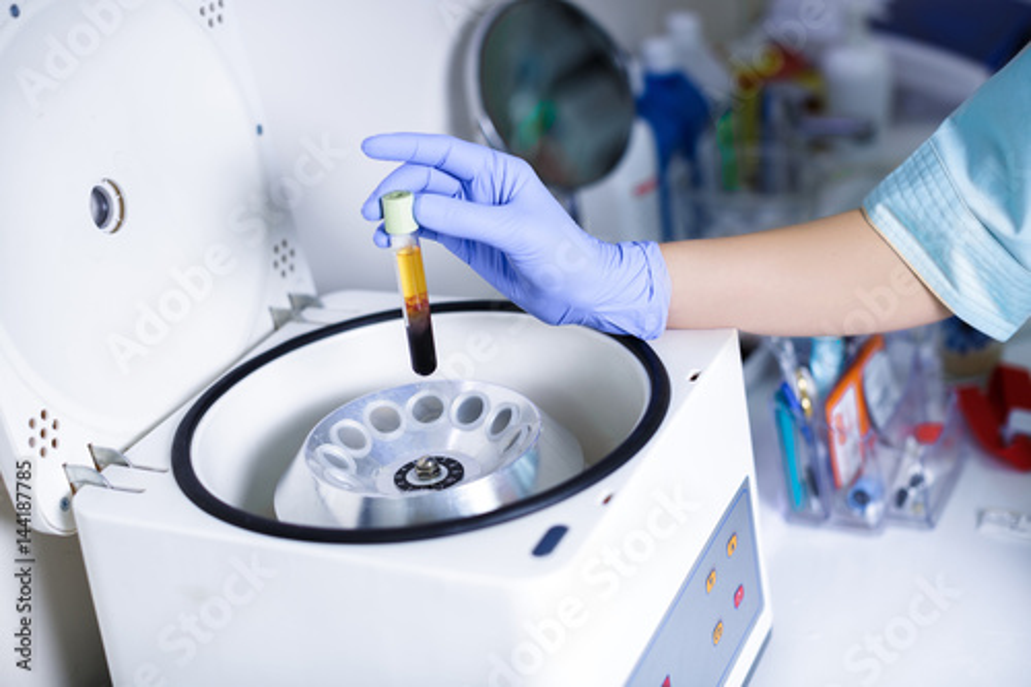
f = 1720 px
> Can you estimate how wide the test tube at x=411, y=279 actually is? Report lengths in inches.
0.6 inches.
> Sanity check: how long is the test tube at x=411, y=279 really?
A) 13.5 inches
B) 3.9 inches
C) 25.4 inches
D) 7.2 inches
B)
> Camera distance of the test tube at x=411, y=279?
A) 18.8 inches
B) 36.0 inches
C) 68.9 inches
B)
> What's nearer the camera in this picture, the plastic bottle at x=673, y=131 or the centrifuge control panel at x=710, y=609?
A) the plastic bottle
B) the centrifuge control panel
B)
